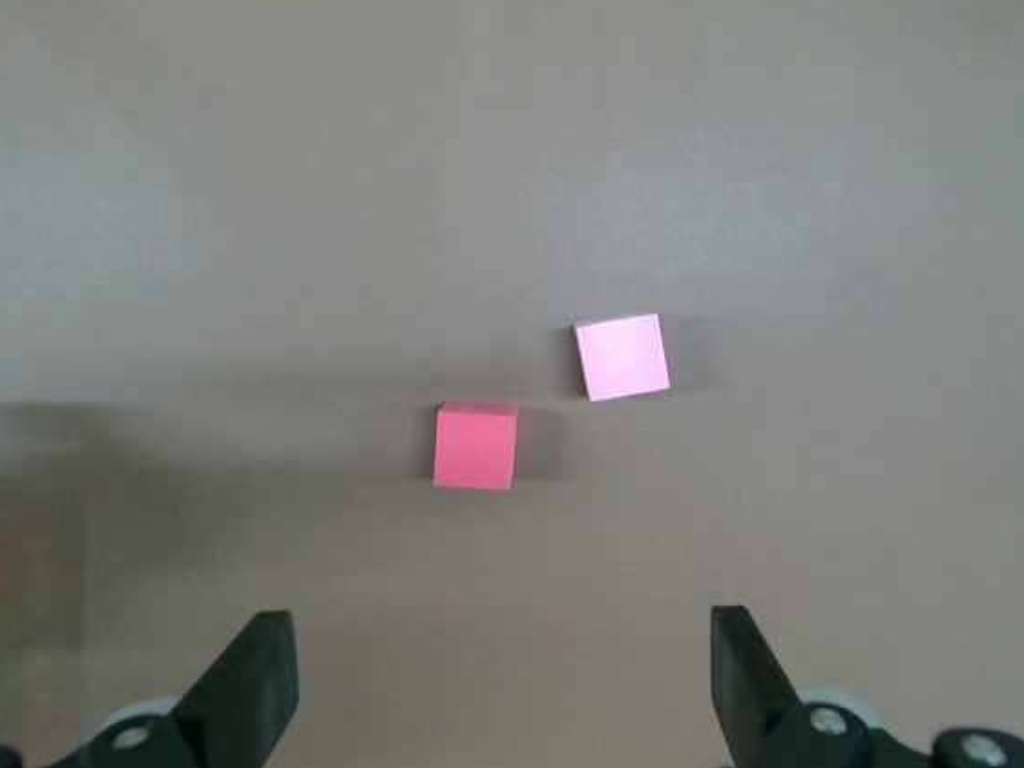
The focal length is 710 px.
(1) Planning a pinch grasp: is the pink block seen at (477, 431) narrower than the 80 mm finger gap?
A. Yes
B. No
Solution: A. Yes
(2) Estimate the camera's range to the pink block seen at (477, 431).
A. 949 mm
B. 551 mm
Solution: B. 551 mm
